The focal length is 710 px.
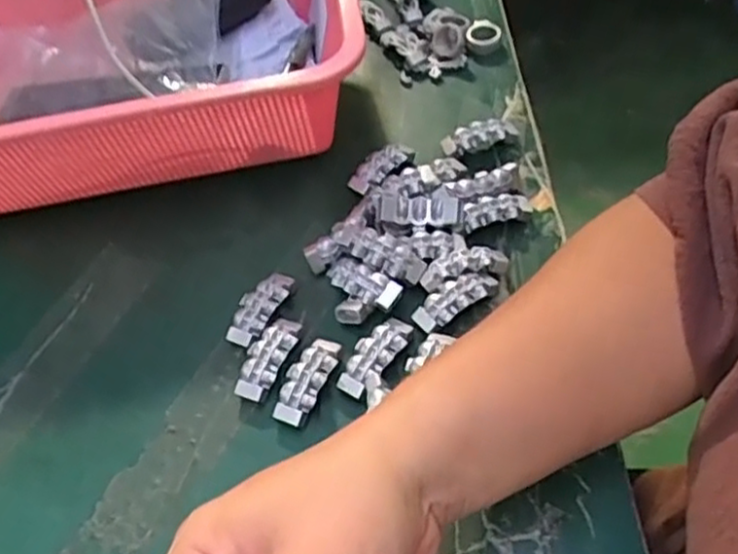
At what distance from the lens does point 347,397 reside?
348mm

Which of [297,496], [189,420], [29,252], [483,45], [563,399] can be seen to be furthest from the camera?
[483,45]

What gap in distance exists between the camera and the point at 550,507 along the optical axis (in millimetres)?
306

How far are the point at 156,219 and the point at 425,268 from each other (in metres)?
0.18

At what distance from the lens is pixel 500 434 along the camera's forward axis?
0.26m

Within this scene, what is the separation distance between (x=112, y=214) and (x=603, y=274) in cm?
31.1

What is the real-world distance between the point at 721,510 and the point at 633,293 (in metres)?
0.09

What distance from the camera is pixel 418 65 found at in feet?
1.68

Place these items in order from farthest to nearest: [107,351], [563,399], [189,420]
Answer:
[107,351]
[189,420]
[563,399]

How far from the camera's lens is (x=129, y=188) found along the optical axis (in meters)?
0.46

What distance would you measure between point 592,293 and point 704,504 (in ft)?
0.29

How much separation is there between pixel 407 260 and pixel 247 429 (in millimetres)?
121

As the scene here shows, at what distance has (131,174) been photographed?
17.71 inches

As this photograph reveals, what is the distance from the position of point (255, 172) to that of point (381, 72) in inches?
4.95

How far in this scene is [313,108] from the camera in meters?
0.42

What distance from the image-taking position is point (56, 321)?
1.344ft

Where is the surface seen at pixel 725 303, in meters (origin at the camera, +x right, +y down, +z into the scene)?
(0.143, 0.011, 0.281)

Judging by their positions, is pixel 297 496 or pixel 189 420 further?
pixel 189 420

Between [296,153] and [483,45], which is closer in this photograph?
[296,153]

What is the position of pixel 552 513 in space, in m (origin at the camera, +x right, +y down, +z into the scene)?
(0.080, 0.103, 0.304)

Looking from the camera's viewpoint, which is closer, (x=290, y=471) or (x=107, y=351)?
(x=290, y=471)

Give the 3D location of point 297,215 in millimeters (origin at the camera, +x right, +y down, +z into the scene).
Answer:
(-45, -38, 452)

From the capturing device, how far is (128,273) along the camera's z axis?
428 mm
